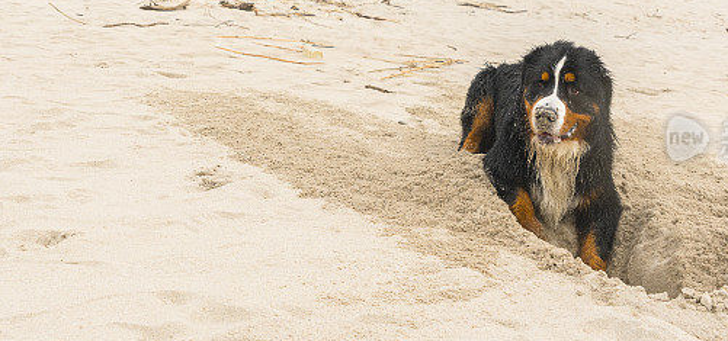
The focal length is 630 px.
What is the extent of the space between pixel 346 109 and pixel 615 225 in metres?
2.62

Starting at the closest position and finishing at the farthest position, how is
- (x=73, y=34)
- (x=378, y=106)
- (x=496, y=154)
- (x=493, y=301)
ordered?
(x=493, y=301), (x=496, y=154), (x=378, y=106), (x=73, y=34)

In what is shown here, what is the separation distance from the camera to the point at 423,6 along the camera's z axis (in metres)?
11.6

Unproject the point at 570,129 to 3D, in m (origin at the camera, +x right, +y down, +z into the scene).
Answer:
(1.12, -0.22, 3.34)

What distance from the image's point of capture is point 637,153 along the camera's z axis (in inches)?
198

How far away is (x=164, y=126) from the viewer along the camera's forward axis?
4654 mm

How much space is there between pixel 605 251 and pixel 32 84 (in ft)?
15.0

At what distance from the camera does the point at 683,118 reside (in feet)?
20.9

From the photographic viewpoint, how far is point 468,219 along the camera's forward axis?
3457 mm

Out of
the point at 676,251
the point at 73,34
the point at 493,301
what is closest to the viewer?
the point at 493,301

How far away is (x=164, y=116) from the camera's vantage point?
487 cm

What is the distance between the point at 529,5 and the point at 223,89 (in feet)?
29.4

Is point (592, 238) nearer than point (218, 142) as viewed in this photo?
Yes

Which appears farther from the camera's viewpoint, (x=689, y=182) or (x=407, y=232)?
(x=689, y=182)

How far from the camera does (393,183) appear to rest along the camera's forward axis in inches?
155

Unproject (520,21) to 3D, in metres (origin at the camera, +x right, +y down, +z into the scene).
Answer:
(2.91, -2.77, 11.38)

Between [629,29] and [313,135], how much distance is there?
9.12 metres

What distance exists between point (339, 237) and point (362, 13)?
7645mm

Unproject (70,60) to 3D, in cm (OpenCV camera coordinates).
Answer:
(-277, -105, 614)

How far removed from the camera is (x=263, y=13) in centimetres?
918

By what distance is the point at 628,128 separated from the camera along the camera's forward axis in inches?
229

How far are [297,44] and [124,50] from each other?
2059 mm

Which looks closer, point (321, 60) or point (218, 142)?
point (218, 142)
